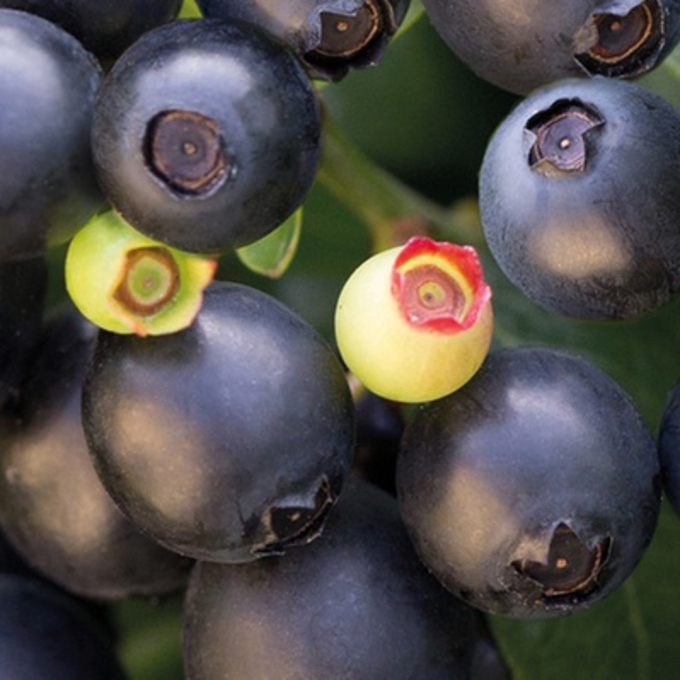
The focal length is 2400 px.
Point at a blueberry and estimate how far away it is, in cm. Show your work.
Position in the image: (65, 483)
Opposite edges: (45, 326), (106, 599)
Size in pixels = sqrt((106 - 45)**2 + (599 - 326)**2) = 280 px
Real size ~ 1.5 cm
Distance from the camera = focal length * real size / size in pixels = 2400 * 1.5 / 280 = 12.9 cm
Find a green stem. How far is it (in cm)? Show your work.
Position in the image: (384, 196)
Opposite edges: (322, 155), (478, 242)
Size in pixels = sqrt((478 - 322)**2 + (242 - 155)**2) = 179 px
Real size ~ 1.1 cm
Distance from the camera = focal length * real size / size in pixels = 2400 * 1.1 / 179 = 14.7 cm
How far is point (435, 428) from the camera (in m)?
0.12
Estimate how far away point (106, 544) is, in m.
0.13
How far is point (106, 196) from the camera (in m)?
0.11
